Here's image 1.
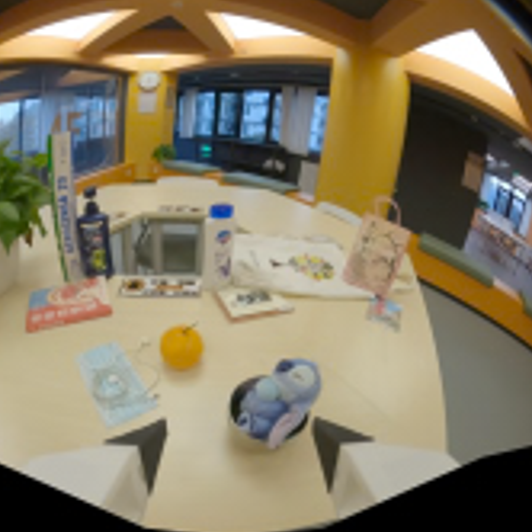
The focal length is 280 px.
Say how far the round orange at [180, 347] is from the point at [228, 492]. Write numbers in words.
Twenty-three centimetres.

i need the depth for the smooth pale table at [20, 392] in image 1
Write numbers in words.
Twenty-nine centimetres.

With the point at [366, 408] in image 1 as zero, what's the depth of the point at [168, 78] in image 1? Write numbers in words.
Three hundred forty-six centimetres.

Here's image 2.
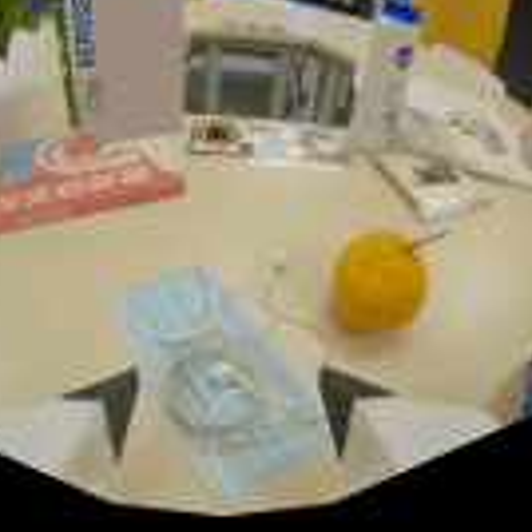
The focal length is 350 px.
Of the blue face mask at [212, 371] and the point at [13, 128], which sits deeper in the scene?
The point at [13, 128].

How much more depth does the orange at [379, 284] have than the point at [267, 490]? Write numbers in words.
Four centimetres.

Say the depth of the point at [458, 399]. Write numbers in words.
Twenty-three centimetres.

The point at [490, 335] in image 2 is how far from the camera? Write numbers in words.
Twenty-seven centimetres.

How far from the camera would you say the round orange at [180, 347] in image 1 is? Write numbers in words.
Forty-one centimetres.

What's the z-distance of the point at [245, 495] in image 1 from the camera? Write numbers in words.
Twenty-six centimetres.

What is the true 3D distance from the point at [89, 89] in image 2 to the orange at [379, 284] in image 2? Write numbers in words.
Thirty-nine centimetres.

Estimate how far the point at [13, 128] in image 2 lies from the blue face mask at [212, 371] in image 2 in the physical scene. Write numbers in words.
Forty-four centimetres.

